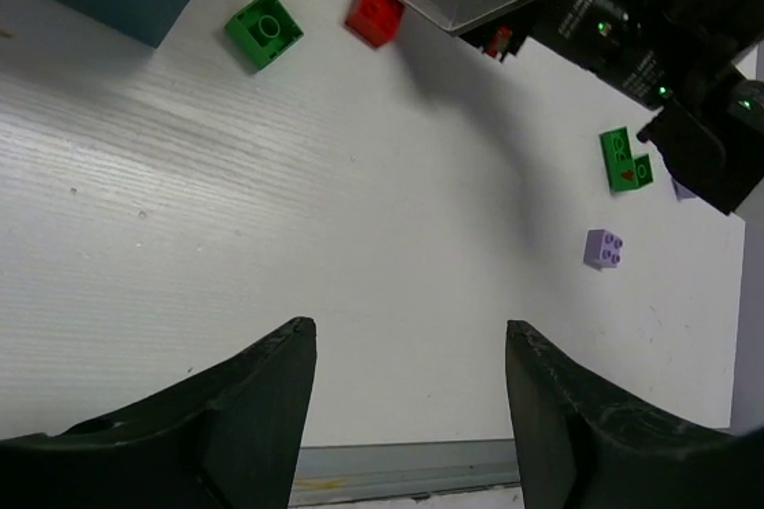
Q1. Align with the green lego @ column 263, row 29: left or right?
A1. left

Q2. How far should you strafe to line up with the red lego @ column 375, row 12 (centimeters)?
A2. left 3.3 cm

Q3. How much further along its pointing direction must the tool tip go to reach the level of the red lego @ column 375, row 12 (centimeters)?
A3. around 29.5 cm

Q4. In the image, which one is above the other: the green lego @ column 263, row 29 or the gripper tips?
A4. the green lego @ column 263, row 29

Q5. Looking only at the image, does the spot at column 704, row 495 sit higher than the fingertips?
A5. no

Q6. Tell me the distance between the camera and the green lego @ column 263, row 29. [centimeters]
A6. around 32.9 cm

